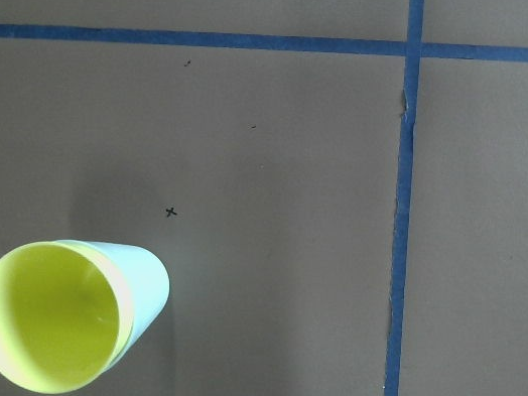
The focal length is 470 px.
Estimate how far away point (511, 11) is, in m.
0.326
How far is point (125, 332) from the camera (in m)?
0.251
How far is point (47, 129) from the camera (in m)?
0.334
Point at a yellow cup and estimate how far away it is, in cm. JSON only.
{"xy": [58, 315], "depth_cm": 29.5}
